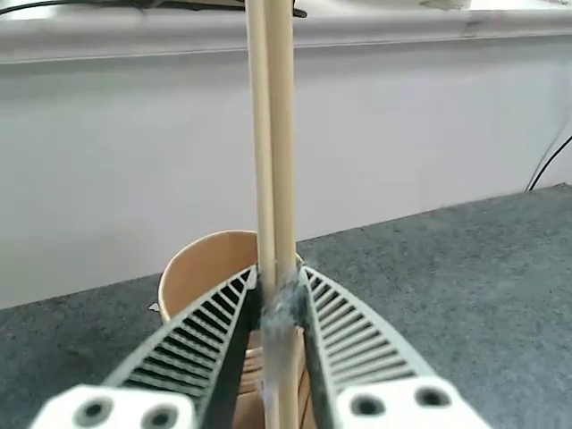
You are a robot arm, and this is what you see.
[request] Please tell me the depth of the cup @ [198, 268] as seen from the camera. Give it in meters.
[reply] Approximately 0.228 m.
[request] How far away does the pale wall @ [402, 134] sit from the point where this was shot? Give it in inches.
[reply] The pale wall @ [402, 134] sits about 18.3 in away.
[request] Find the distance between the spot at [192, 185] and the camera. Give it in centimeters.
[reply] Maybe 39.9 cm.
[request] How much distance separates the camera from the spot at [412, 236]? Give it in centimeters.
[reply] Depth: 51.7 cm.
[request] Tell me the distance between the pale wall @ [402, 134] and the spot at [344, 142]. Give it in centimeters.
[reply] It's about 7.6 cm.
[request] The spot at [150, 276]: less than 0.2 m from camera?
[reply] no
